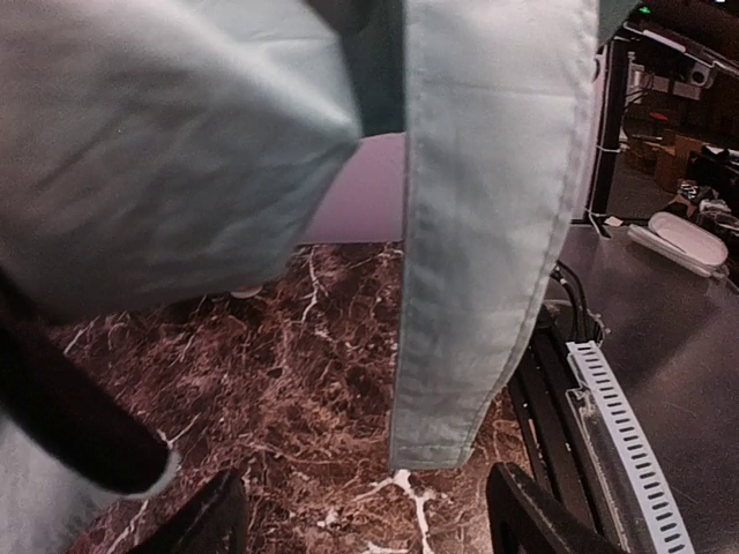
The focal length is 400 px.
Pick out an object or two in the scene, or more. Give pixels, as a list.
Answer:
- mint closure strap [486, 232]

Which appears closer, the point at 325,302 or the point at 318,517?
the point at 318,517

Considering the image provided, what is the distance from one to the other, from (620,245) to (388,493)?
0.595 meters

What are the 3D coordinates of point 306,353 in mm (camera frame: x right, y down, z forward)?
(-59, 83, 433)

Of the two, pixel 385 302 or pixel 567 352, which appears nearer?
pixel 567 352

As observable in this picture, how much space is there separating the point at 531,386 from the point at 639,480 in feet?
0.491

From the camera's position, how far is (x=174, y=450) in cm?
32.1

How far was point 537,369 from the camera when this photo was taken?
0.393m

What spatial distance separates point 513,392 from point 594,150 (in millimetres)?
518

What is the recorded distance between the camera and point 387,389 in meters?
0.383

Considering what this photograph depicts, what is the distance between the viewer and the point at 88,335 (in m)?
0.466

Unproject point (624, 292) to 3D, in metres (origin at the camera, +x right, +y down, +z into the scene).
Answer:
(0.384, 0.020, 0.488)

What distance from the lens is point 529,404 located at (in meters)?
0.352

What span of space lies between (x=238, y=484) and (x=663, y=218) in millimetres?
853

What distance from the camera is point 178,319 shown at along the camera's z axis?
49.6 centimetres

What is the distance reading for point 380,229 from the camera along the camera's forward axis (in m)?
0.721

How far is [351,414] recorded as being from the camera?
14.15 inches

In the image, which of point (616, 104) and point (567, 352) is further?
point (616, 104)
